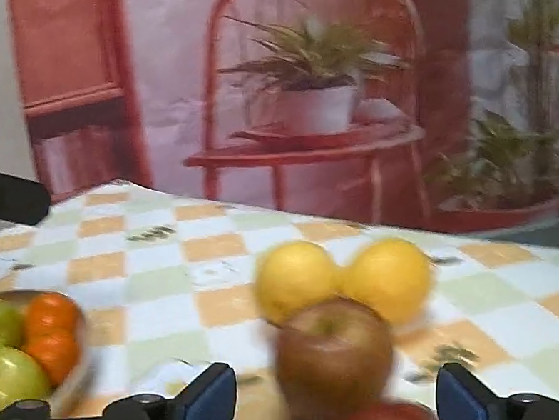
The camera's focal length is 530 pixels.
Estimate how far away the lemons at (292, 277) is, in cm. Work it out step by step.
Actual span ≈ 5.4 cm
Edge pixels: (255, 297), (331, 257)
Span in the image = √((331 - 255)² + (297 - 257)²) = 86 px
Distance = focal length × actual span / span in the image = 530 × 5.4 / 86 = 33.3 cm
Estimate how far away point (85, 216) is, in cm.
58.1
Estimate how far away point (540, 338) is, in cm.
31.5
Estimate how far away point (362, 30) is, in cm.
92.4
